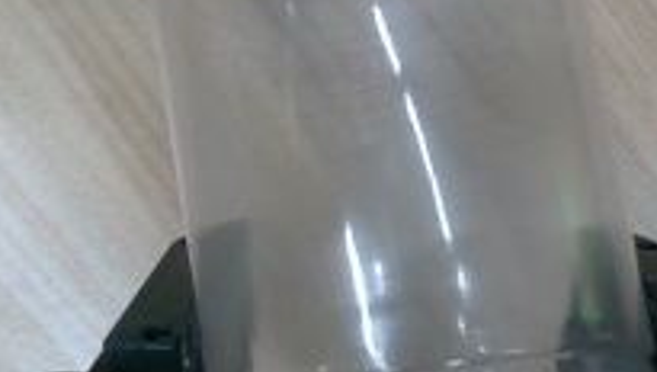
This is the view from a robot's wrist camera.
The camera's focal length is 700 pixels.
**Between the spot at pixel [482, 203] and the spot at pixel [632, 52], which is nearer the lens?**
The spot at pixel [482, 203].

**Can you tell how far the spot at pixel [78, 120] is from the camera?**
16.2cm.

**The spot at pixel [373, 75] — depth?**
7.8cm.

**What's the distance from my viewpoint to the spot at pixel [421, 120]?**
7.7cm.

